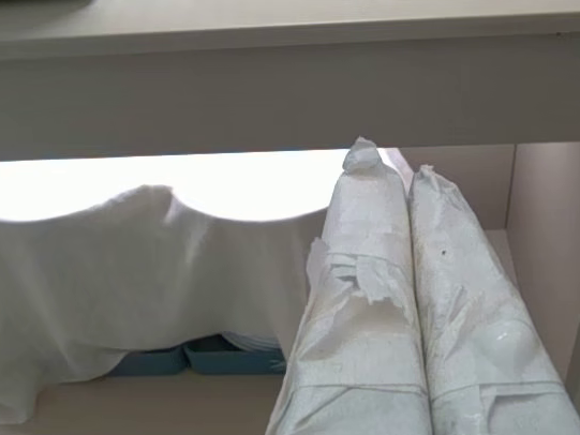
[INFO] depth order pixel [439, 61] vs pixel [224, 387] - farther: Pixel [224, 387].
[INFO] more distant of pixel [229, 424] / pixel [266, 16]: Pixel [229, 424].
[INFO] distance between pixel [229, 424] and pixel [224, 387]: 2.0 in.
